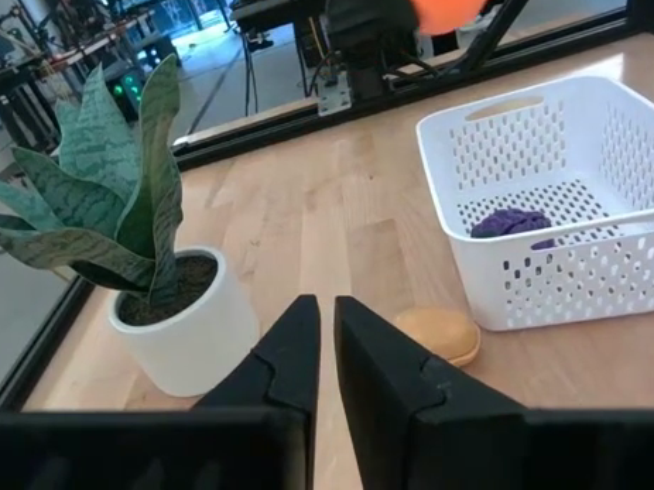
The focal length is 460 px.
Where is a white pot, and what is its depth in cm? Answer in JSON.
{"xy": [191, 348], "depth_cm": 32.3}
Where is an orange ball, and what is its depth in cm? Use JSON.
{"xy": [448, 2], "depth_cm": 25.8}
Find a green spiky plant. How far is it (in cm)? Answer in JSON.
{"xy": [122, 235], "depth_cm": 28.8}
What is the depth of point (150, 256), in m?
0.307
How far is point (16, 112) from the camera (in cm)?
360.5
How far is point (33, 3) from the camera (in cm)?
369.6
